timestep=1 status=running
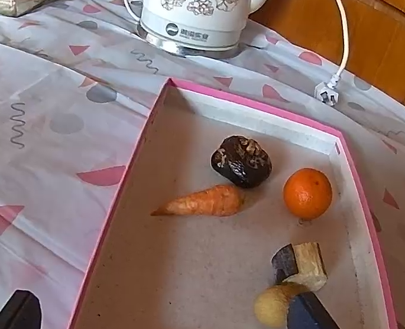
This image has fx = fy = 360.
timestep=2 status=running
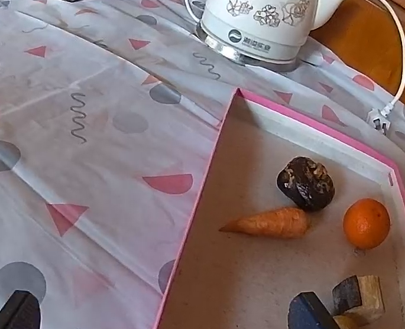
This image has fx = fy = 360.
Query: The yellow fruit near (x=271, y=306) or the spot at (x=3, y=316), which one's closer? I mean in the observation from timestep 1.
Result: Looking at the spot at (x=3, y=316) and the yellow fruit near (x=271, y=306), the camera sits closer to the spot at (x=3, y=316).
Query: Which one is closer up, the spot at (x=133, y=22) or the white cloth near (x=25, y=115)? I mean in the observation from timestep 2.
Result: Of the spot at (x=133, y=22) and the white cloth near (x=25, y=115), the one in front from the camera's view is the white cloth near (x=25, y=115).
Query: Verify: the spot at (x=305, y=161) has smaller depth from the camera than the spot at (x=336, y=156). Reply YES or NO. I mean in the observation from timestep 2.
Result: YES
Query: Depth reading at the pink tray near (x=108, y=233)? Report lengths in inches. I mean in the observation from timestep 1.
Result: Along the camera's viewing axis, the pink tray near (x=108, y=233) is 7.9 inches out.
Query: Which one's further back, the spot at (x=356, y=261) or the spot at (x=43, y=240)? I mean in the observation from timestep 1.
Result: Between the spot at (x=356, y=261) and the spot at (x=43, y=240), the object deeper in the scene is the spot at (x=356, y=261).
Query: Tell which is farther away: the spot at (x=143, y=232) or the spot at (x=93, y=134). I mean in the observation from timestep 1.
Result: Between the spot at (x=143, y=232) and the spot at (x=93, y=134), the greater distance from the camera belongs to the spot at (x=93, y=134).
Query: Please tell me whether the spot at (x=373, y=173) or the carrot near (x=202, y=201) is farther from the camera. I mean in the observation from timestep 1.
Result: Between the carrot near (x=202, y=201) and the spot at (x=373, y=173), the one that lies farther from the camera is the spot at (x=373, y=173).
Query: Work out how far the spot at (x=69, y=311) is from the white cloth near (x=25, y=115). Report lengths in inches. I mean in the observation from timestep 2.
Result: The distance separating the spot at (x=69, y=311) and the white cloth near (x=25, y=115) is roughly 6.7 inches.
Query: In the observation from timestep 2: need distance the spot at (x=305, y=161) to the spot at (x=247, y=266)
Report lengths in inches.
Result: Going straight from the spot at (x=305, y=161) to the spot at (x=247, y=266) covers 4.2 inches.
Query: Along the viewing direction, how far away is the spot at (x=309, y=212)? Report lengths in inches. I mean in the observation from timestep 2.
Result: The spot at (x=309, y=212) appears at a camera distance of 11.1 inches.
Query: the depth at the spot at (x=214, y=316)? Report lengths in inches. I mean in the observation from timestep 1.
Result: The z-distance from the camera to the spot at (x=214, y=316) is 7.8 inches.
